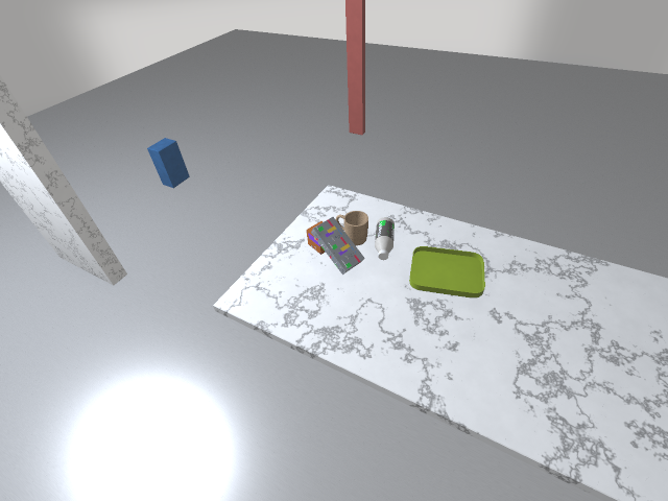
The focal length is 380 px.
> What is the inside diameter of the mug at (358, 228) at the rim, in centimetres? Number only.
7
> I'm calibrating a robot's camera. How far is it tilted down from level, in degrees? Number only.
44
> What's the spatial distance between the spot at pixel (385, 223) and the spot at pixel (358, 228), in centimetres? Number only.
10
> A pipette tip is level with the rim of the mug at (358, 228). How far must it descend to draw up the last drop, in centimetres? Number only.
8
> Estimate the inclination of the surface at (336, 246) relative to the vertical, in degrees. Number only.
60
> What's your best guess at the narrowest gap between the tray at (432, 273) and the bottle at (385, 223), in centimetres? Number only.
6
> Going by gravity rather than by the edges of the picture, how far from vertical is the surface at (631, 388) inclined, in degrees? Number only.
90
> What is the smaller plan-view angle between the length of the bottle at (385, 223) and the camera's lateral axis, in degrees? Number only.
82
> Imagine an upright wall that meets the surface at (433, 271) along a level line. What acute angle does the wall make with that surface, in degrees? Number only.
90
